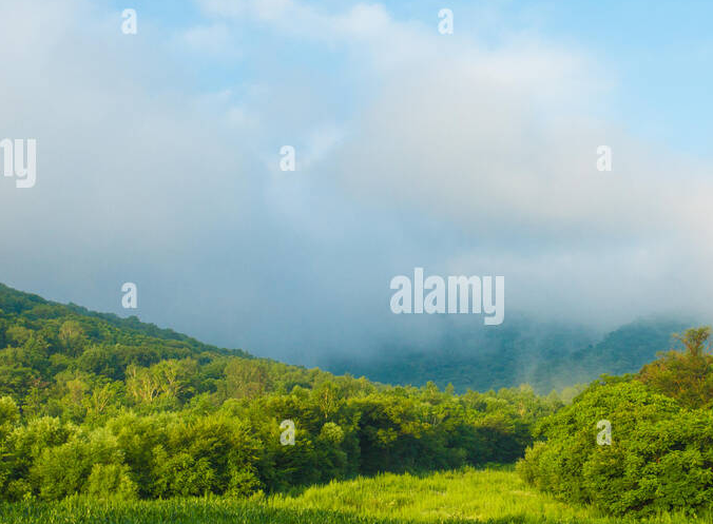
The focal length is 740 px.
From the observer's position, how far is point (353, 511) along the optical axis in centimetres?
3319

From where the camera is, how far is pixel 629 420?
123ft

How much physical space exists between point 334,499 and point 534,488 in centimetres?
2033

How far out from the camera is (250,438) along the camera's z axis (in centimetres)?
5552

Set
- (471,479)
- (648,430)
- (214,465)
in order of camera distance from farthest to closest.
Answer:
(471,479) → (214,465) → (648,430)

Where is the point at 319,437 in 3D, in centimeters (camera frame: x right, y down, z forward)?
(-328, 1573, 6611)

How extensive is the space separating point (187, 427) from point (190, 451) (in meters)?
2.27

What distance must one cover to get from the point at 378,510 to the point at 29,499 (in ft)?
59.3

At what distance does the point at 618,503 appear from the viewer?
33.8 metres

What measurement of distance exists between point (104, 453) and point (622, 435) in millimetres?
30124

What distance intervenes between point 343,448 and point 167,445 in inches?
972

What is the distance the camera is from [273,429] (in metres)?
61.1

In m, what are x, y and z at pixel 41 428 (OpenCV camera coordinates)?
(-19.00, 10.32, 47.13)

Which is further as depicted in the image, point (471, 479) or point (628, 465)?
point (471, 479)

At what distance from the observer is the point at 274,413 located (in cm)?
6470

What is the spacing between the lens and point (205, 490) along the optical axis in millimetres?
49468

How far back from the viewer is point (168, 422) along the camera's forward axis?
5755cm

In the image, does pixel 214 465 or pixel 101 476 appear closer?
pixel 101 476

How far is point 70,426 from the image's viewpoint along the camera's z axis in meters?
49.5

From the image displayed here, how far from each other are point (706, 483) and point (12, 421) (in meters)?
44.3

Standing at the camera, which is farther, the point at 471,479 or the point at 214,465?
the point at 471,479

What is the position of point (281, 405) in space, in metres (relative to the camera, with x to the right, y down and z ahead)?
(-6.52, 12.71, 65.65)

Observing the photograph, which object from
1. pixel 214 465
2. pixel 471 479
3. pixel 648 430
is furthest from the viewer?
pixel 471 479
